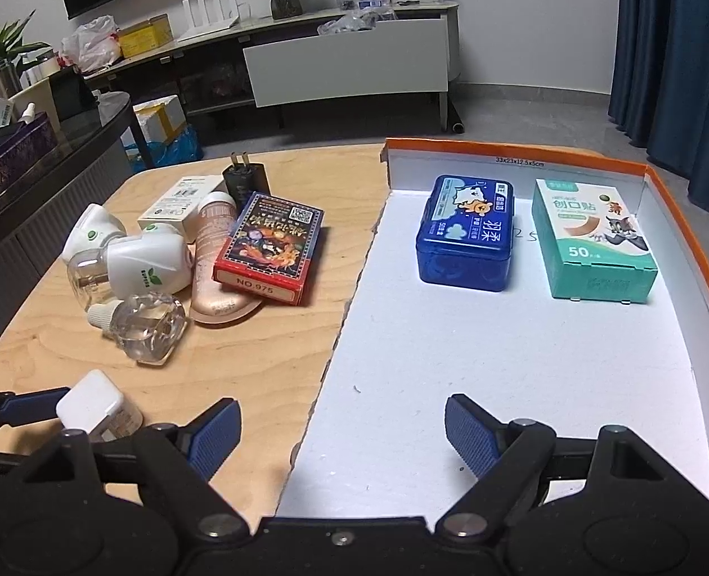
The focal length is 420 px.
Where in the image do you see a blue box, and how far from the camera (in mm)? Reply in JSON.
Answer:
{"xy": [467, 235], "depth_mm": 247}

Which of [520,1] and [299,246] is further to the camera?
[520,1]

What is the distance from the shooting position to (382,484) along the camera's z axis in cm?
17.4

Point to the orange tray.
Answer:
[706, 269]

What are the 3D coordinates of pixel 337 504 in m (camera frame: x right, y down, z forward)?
(-0.007, 0.096, 0.169)

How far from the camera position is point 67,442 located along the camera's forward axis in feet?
0.23

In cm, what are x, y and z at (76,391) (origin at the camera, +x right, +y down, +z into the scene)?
(-15.5, 5.7, 19.3)

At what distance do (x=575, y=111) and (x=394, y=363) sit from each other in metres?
1.73

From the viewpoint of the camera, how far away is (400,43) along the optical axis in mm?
1064

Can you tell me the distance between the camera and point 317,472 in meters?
0.18

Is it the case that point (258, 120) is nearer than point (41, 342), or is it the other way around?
point (41, 342)

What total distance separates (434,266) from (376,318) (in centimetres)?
4.9

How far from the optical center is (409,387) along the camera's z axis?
212mm

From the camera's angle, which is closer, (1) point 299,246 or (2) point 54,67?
(1) point 299,246

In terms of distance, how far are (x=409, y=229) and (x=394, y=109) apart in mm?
1364

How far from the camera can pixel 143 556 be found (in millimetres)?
43

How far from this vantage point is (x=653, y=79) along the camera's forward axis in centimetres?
104.7

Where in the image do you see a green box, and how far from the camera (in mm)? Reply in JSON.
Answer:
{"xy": [593, 246], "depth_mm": 231}

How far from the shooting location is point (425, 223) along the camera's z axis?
26.1 centimetres

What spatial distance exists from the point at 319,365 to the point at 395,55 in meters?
1.13
